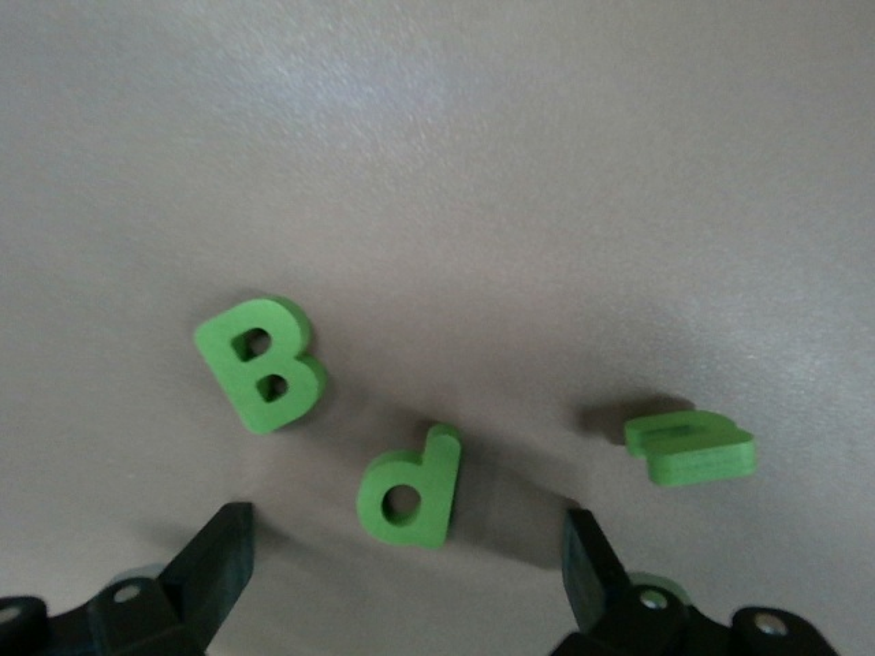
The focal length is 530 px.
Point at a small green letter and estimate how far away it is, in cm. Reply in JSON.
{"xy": [429, 472], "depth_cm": 13.6}
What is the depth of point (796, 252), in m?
0.132
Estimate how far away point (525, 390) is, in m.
0.139
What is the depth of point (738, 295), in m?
0.134
